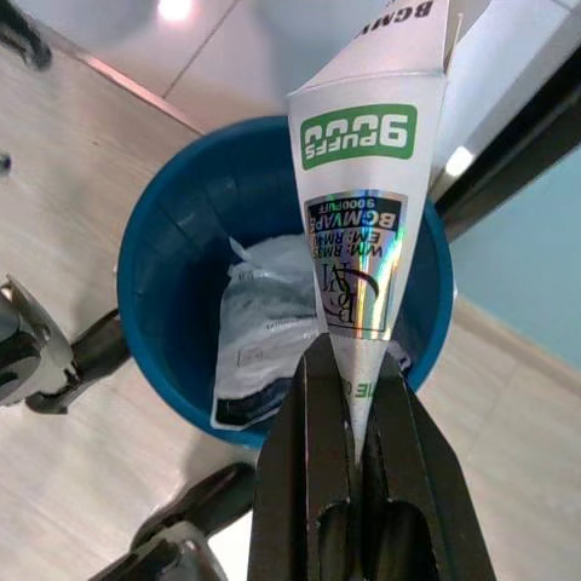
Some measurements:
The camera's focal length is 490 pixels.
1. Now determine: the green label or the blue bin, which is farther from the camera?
The blue bin
